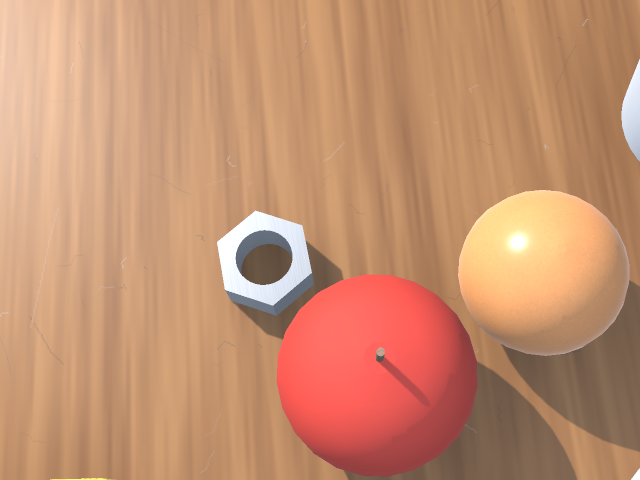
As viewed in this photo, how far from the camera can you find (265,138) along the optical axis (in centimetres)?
33.6

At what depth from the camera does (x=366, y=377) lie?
245 millimetres

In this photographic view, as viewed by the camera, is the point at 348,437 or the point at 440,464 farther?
the point at 440,464

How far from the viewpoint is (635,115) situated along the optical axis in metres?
0.313

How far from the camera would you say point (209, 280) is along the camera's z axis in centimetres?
31.9

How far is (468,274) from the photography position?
0.910 feet

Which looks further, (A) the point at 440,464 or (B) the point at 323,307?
(A) the point at 440,464

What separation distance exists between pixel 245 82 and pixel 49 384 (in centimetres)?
14.3

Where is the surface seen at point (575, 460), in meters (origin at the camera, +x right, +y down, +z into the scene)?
(0.091, 0.078, 0.294)

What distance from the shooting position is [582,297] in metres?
0.259

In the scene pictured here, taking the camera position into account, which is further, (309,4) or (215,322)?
(309,4)

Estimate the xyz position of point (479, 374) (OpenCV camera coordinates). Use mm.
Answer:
(59, 49, 305)

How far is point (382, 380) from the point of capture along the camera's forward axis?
0.245 meters

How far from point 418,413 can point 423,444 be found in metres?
0.012

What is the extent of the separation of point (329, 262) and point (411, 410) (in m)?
0.088

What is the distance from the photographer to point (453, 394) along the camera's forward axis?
0.825ft

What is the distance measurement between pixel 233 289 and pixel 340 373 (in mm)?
68

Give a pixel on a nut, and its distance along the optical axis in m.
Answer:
(253,238), 0.312 m
